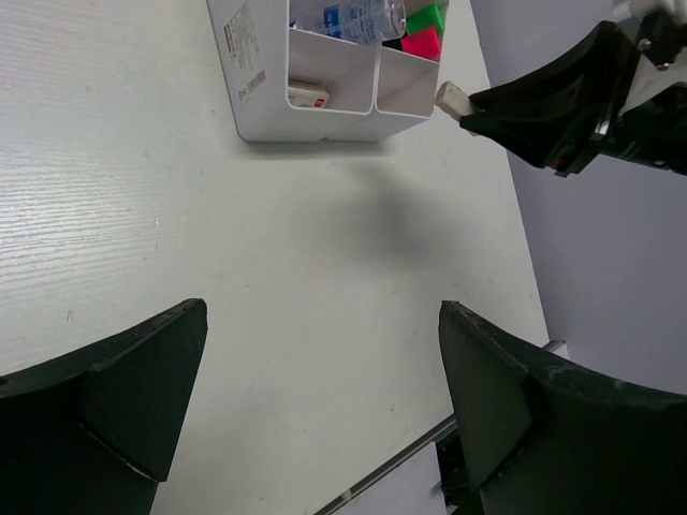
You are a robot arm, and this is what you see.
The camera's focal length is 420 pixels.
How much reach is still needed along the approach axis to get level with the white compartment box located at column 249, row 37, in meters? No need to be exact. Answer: about 0.25 m
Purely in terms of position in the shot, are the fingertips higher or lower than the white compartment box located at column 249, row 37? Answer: lower
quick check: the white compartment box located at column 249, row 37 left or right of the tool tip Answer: left
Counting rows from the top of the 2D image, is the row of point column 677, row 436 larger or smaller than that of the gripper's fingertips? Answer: larger
